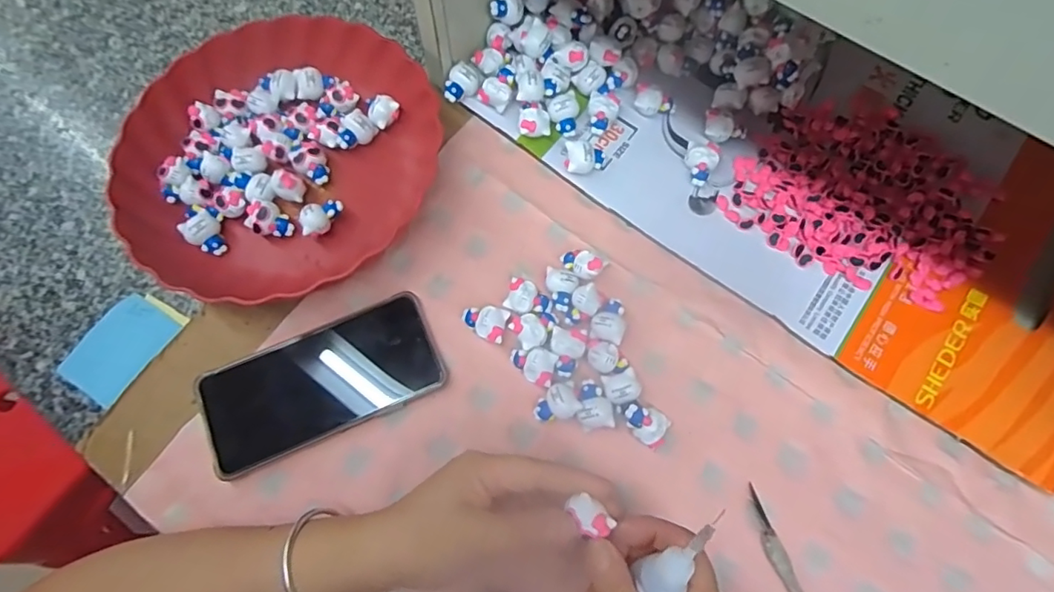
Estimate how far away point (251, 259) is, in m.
0.412
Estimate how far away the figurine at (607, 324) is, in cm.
40.3
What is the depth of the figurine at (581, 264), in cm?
41.2
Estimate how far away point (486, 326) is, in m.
0.395
